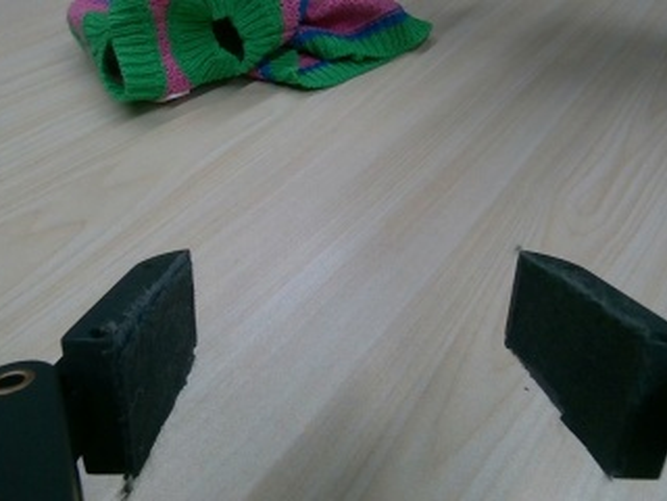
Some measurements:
Looking at this photo, what's the depth of point column 338, row 46? Answer: approx. 0.275 metres
How far off is point column 424, row 351 from whoever took this picture? Answer: approx. 0.163 metres
Seen from the camera, which is farther off, point column 526, row 320 or point column 71, row 76? Answer: point column 71, row 76
Give me the range from the camera to point column 161, row 205. Answer: approx. 0.201 metres
which is nearer, point column 261, row 397 or point column 551, row 130 Answer: point column 261, row 397
Next, the distance between point column 551, row 130 and point column 261, row 397. Answer: approx. 0.207 metres
